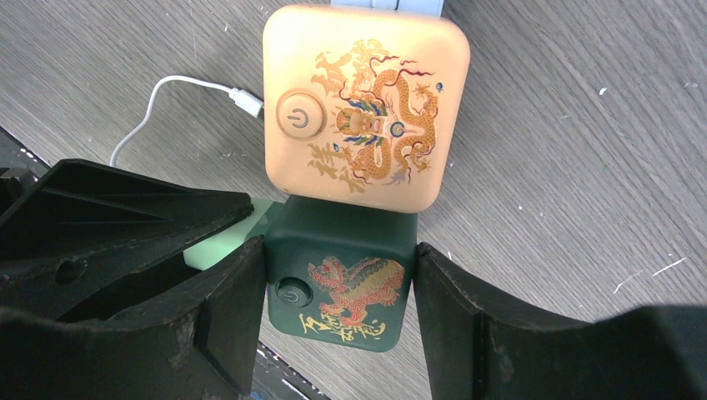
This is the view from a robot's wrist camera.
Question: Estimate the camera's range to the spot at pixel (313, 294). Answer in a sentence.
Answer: Measured from the camera, the spot at pixel (313, 294) is 13.9 cm away.

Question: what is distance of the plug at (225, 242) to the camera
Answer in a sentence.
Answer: In camera coordinates, the plug at (225, 242) has a depth of 16.0 cm.

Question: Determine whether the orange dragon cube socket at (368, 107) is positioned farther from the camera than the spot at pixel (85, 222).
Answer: no

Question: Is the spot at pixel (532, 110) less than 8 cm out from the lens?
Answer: no

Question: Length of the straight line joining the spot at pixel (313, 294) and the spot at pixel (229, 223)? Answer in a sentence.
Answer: Going straight from the spot at pixel (313, 294) to the spot at pixel (229, 223) covers 5.4 cm.

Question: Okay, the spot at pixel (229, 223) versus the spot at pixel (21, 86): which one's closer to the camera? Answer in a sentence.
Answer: Between the spot at pixel (229, 223) and the spot at pixel (21, 86), the one more in the foreground is the spot at pixel (229, 223).

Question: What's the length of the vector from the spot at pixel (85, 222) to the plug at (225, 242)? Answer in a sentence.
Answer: From the spot at pixel (85, 222) to the plug at (225, 242) it is 5.4 cm.

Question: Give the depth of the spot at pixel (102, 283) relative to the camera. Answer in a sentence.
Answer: By my estimate, the spot at pixel (102, 283) is 12.5 cm from the camera.

